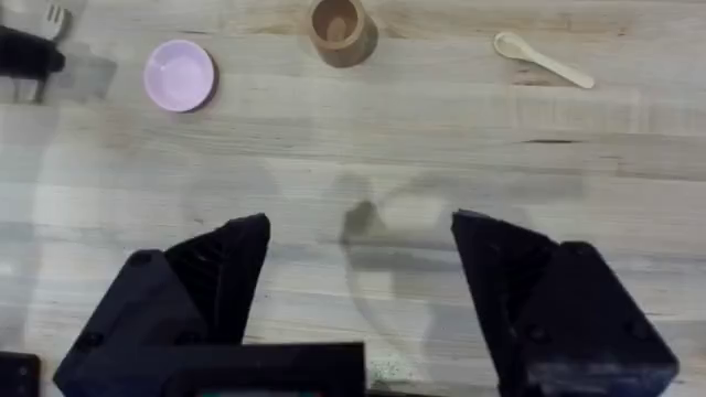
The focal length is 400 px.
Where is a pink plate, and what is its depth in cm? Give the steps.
Location: (180, 77)
Edge pixels: (154, 101), (204, 51)
Apparent span = sqrt((204 - 154)^2 + (101 - 51)^2) = 71 px
Actual span ≈ 7.8 cm
Depth = focal length * actual span / apparent span = 400 * 7.8 / 71 = 43.9 cm
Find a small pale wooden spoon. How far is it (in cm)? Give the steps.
Location: (513, 47)
Edge pixels: (494, 37), (592, 86)
Apparent span = sqrt((592 - 494)^2 + (86 - 37)^2) = 110 px
Actual span ≈ 11.2 cm
Depth = focal length * actual span / apparent span = 400 * 11.2 / 110 = 40.7 cm
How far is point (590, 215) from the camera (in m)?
0.42
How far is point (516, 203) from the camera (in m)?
0.42
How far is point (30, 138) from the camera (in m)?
0.47
